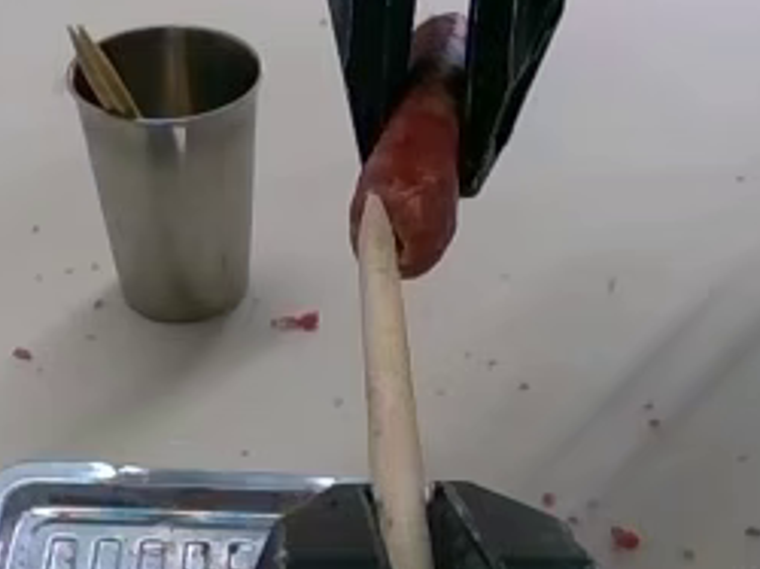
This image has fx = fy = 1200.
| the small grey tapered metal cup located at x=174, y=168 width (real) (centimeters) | 5.0 |
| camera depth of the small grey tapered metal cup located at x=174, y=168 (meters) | 0.361 |
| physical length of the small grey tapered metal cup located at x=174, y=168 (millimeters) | 95 |
